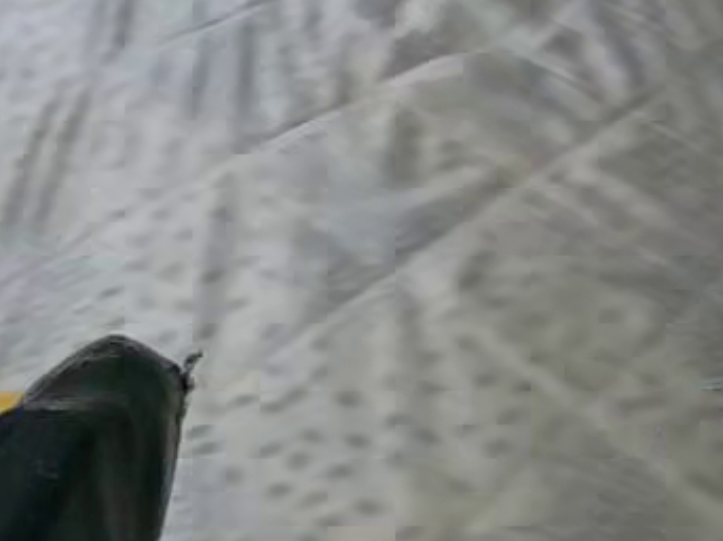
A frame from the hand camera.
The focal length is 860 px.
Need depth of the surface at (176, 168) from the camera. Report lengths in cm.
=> ~39.2 centimeters
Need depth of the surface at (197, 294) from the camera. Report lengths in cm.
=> ~34.1 centimeters
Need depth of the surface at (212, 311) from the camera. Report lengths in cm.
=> ~33.5 centimeters
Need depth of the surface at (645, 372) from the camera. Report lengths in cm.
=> ~33.7 centimeters
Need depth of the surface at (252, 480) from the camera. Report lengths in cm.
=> ~28.5 centimeters
